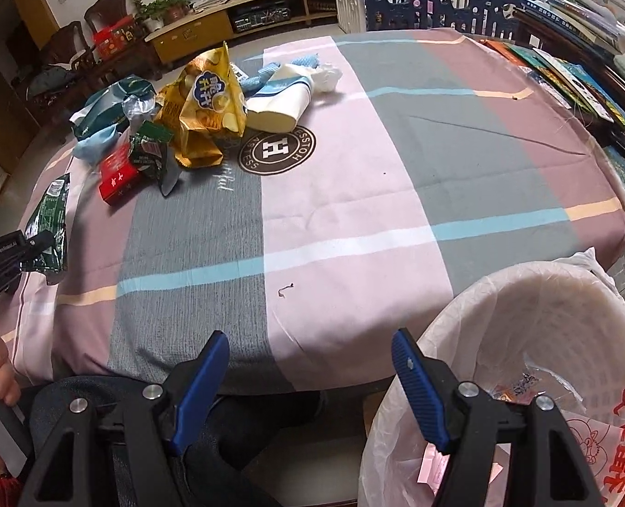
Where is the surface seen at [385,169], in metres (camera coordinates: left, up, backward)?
(-0.066, 0.076, -0.243)

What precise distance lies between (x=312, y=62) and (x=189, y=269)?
337 mm

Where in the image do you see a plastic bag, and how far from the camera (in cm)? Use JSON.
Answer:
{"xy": [548, 330], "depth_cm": 19.4}

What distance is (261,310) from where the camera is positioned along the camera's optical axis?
19.6 centimetres

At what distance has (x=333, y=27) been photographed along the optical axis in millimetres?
1686

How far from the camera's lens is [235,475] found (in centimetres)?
16.9

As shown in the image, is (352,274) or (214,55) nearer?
(352,274)

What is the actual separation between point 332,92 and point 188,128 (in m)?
0.19

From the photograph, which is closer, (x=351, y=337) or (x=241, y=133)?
(x=351, y=337)

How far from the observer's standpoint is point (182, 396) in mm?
72

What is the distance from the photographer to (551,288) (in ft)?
0.55

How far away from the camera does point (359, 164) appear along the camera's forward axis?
9.83 inches

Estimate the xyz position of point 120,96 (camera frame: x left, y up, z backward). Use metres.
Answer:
(0.322, 0.268, -0.344)

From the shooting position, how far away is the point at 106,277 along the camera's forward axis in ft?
0.78

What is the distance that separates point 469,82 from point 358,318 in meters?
0.37

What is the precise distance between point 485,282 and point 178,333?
0.752 feet

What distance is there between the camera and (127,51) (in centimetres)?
142.6

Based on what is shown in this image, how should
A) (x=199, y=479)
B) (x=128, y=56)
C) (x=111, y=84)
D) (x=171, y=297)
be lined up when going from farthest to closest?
(x=111, y=84)
(x=128, y=56)
(x=171, y=297)
(x=199, y=479)
